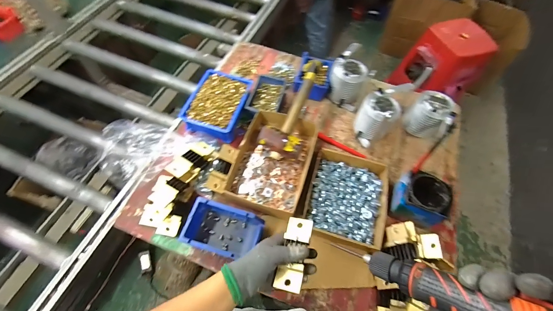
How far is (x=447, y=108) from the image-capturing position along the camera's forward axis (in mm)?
657

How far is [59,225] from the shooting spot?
842mm

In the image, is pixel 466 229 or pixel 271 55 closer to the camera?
pixel 271 55

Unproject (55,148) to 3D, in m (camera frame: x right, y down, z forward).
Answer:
(-0.962, -0.031, 1.074)

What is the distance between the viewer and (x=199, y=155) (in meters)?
0.61

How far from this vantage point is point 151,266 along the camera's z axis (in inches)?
48.27

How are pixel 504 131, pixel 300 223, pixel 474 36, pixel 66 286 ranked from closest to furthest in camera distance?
pixel 300 223, pixel 66 286, pixel 474 36, pixel 504 131

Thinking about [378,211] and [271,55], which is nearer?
[378,211]

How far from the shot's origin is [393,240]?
532 mm

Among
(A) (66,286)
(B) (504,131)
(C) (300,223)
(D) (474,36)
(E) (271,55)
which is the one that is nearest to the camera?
(C) (300,223)

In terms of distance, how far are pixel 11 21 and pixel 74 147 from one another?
1.634 ft

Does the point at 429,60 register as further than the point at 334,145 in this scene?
Yes

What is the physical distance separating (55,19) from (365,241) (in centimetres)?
130.7

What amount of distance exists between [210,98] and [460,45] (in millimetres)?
1493

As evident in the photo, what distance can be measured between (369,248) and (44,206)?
1.29 m

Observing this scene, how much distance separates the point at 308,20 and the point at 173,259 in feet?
4.69

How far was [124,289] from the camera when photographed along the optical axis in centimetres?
118.0

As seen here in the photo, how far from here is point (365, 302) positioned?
0.54 metres

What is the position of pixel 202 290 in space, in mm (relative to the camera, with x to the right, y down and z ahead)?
(-114, 207, 378)

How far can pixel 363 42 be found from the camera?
2.30 metres

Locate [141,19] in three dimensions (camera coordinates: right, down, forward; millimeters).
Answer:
(-954, -959, 1738)

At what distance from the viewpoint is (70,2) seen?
1.08m

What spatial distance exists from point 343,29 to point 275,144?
7.059 ft
